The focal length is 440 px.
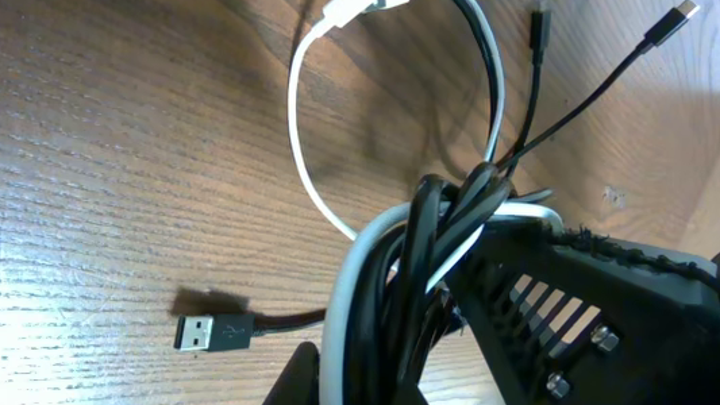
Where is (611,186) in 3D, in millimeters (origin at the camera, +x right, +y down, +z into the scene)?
(265, -16, 471)

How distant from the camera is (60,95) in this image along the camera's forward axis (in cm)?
11.7

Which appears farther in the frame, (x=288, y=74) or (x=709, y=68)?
(x=709, y=68)

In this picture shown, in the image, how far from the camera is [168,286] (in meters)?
0.156

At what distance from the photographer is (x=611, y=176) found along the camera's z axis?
459 millimetres

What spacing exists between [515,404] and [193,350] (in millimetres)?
121

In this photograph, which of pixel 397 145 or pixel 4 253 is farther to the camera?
pixel 397 145

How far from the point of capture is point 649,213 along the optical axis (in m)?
0.628

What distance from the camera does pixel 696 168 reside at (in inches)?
29.41

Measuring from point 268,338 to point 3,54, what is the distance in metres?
0.143

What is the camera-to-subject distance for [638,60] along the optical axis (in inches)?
16.01

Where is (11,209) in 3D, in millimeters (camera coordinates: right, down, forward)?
(-96, 2, 117)

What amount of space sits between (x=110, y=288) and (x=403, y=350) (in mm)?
109

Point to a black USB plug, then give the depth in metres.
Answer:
(210, 334), 0.172 metres

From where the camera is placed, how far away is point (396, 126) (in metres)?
0.213

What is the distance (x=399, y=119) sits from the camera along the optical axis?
8.38 inches

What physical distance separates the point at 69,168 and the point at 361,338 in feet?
0.334

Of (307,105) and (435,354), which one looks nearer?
(307,105)
